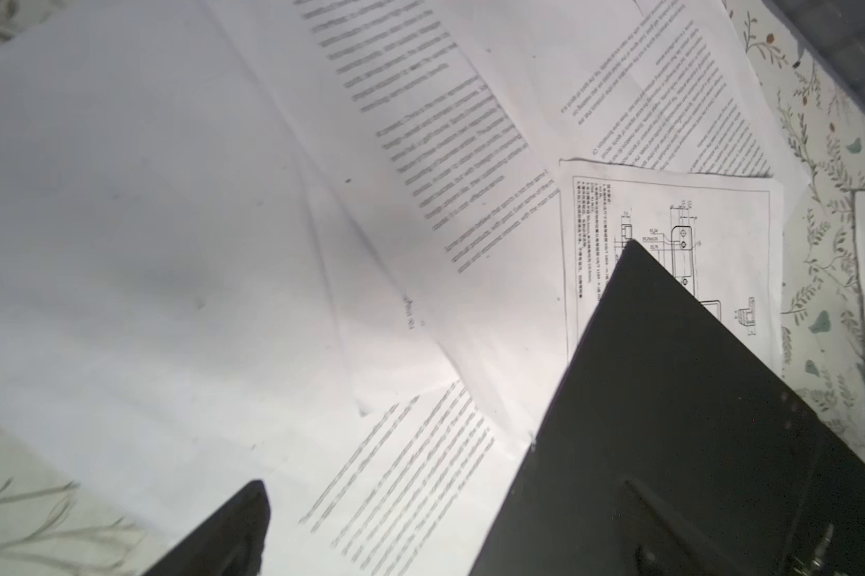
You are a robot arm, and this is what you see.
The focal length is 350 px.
How far must the end effector move forward until its tips are level with the drawing sheet seen at [698, 214]? Roughly is fine. -> 0.19 metres
Align with the drawing sheet seen at [698, 214]: left or right? -> Right
